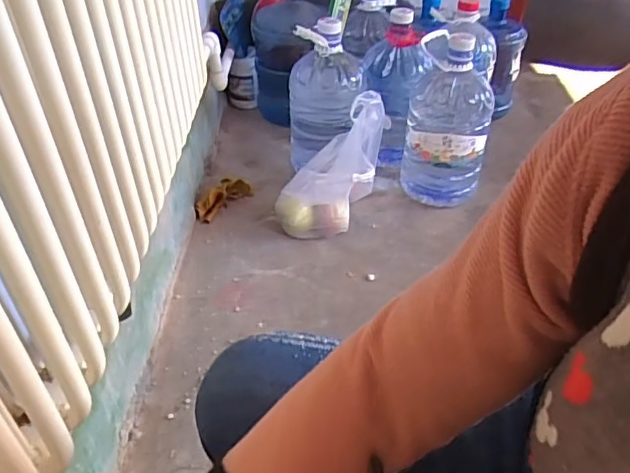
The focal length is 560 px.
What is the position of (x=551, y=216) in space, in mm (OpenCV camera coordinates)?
(110, -9, 259)

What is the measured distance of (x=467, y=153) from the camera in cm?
138.2

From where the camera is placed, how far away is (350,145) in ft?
4.360

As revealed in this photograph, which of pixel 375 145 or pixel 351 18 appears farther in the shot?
pixel 351 18

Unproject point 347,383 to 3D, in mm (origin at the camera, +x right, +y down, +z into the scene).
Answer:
(22, 102, 389)

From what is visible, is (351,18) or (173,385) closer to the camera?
(173,385)

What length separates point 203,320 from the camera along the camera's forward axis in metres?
1.156

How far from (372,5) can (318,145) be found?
46.8cm

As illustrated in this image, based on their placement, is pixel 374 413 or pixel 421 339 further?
pixel 374 413

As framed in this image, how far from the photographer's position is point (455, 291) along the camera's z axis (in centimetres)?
33.1

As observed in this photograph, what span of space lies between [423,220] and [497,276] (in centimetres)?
115.0

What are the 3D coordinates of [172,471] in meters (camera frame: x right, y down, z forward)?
(-0.231, 0.378, 0.903)

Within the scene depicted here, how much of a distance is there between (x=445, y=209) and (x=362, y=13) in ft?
2.217

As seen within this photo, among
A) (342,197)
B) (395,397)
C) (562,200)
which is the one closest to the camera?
(562,200)

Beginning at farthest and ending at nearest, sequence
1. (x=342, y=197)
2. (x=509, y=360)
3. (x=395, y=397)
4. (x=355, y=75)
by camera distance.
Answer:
(x=355, y=75) > (x=342, y=197) > (x=395, y=397) > (x=509, y=360)

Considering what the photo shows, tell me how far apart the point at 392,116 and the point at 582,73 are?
1012 mm

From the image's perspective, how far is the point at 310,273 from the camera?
4.154 ft

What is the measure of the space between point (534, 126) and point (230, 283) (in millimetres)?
1276

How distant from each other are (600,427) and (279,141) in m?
1.592

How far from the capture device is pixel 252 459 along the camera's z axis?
0.390 m

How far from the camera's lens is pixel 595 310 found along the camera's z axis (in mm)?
259

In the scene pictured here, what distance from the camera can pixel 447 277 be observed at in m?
0.342

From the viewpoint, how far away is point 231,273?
1272 millimetres
